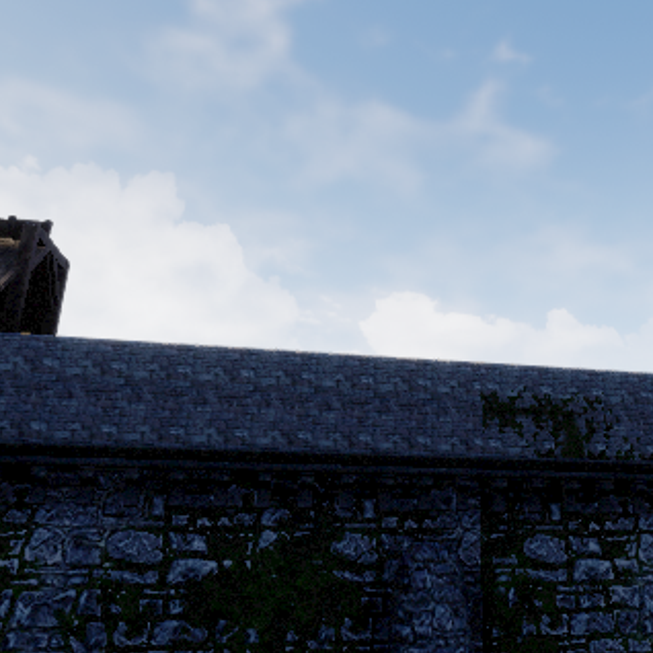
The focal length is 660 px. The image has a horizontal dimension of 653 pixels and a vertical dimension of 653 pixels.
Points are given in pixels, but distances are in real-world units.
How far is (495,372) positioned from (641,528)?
5.79 meters

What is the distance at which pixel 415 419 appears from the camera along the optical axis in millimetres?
16891

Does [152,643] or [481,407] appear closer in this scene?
[152,643]

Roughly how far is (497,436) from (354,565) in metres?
4.82

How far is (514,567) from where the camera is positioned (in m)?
16.5

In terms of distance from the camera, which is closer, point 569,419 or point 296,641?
point 296,641

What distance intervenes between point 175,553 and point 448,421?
7.21 m

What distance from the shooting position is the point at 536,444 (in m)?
16.9

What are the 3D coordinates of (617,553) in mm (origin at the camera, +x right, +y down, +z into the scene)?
(7756, 6031, 16769)

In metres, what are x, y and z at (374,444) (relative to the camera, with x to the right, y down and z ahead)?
(1.31, 2.96, 16.65)

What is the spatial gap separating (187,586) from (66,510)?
3277 millimetres

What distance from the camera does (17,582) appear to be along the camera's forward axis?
622 inches

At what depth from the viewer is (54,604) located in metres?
15.7

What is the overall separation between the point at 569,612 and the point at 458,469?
4565 millimetres

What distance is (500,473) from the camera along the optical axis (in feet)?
54.8

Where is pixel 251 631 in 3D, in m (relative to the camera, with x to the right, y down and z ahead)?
(-1.58, 6.97, 15.78)

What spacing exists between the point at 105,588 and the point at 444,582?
7.69 m

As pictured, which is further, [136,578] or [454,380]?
[454,380]

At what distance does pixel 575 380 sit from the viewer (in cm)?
1751

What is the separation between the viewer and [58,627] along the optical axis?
15592mm

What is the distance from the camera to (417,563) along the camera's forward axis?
16008 mm
